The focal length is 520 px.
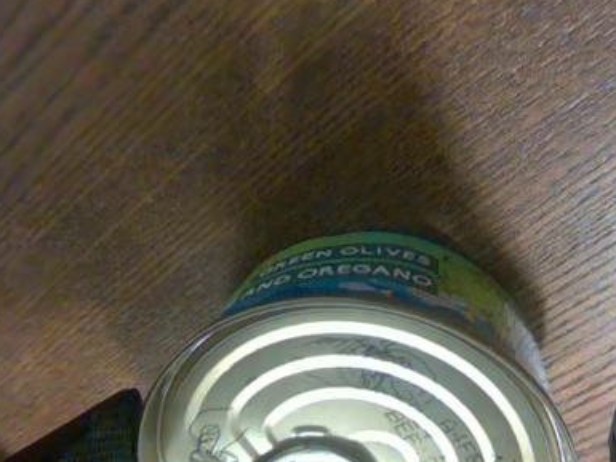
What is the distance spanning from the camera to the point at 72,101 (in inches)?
4.44

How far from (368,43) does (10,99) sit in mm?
75

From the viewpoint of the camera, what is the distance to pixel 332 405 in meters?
0.086

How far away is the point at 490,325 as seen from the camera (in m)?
0.082

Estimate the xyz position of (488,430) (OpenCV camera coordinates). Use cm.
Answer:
(2.9, 3.2, 8.0)

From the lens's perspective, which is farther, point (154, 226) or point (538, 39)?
point (154, 226)

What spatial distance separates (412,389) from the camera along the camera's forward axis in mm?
81

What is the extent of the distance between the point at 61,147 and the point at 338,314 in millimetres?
74

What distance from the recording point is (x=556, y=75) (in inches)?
3.45

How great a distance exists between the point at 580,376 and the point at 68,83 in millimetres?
124

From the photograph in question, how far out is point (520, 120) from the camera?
9.2cm

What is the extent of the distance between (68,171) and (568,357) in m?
0.115

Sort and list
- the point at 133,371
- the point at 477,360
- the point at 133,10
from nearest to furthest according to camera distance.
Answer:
the point at 477,360 → the point at 133,10 → the point at 133,371

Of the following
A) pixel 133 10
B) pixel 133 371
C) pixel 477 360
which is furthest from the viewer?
pixel 133 371

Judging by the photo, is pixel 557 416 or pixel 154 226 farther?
pixel 154 226

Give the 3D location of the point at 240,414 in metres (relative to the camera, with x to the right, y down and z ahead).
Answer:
(-0.011, 0.031, 0.091)

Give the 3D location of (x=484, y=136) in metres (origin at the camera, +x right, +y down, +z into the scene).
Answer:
(0.033, -0.018, 0.095)

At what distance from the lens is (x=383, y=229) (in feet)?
0.348

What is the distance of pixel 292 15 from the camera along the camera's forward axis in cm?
9.6

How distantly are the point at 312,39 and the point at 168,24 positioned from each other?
0.091 ft

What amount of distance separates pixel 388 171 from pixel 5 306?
0.099m

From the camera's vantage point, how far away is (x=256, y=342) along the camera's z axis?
0.085 meters

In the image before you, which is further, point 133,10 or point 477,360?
point 133,10
